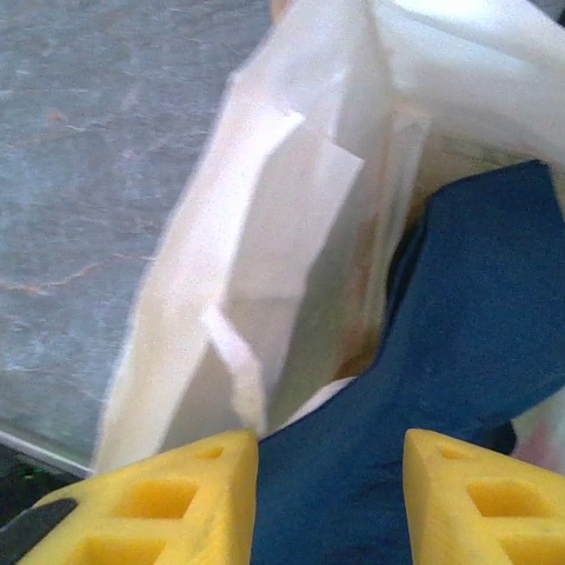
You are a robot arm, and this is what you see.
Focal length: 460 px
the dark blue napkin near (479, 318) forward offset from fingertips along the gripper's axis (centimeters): 7.7
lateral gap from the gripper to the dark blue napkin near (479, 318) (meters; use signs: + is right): 0.054
